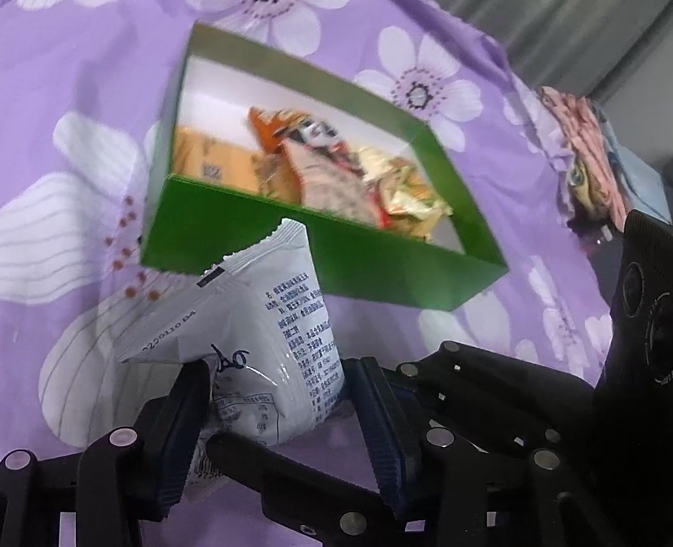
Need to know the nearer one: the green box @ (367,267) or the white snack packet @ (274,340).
The white snack packet
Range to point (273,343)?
About 102 mm
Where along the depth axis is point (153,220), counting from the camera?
About 158 mm
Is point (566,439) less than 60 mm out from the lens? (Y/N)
N
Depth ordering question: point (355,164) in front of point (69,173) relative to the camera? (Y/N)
N
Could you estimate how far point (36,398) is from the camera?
About 111 mm
